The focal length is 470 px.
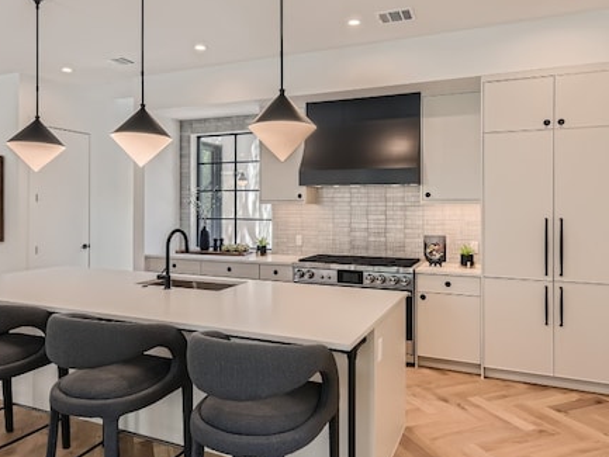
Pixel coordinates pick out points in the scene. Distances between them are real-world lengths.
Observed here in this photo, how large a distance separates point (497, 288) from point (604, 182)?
3.61 feet

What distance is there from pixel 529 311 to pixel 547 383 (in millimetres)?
578

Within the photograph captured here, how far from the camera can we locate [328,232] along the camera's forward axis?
510cm

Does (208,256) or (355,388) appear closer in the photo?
(355,388)

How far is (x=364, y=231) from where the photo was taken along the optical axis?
492cm

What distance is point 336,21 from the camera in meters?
3.66

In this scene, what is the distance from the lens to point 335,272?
14.1 feet

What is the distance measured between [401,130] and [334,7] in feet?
4.37

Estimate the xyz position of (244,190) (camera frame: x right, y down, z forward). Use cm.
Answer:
(-76, -48, 592)

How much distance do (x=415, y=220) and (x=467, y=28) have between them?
1.79 metres

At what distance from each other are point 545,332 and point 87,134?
5496mm

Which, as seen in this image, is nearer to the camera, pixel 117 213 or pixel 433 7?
pixel 433 7

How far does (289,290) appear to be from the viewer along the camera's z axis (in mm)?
2944

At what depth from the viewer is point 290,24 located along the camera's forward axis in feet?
12.1

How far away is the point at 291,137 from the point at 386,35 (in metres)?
1.90

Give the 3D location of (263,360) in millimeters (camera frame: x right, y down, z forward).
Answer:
(-141, 455, 1637)

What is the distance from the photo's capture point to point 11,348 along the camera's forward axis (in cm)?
250

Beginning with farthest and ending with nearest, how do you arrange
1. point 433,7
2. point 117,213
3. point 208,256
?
point 117,213 → point 208,256 → point 433,7

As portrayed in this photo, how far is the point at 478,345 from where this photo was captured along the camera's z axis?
3.92 m

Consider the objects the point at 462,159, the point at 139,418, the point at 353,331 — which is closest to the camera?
the point at 353,331

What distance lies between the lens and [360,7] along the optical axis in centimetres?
341

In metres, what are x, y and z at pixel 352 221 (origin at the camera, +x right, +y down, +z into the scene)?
(0.50, -0.08, 4.98)

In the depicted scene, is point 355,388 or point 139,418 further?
point 139,418
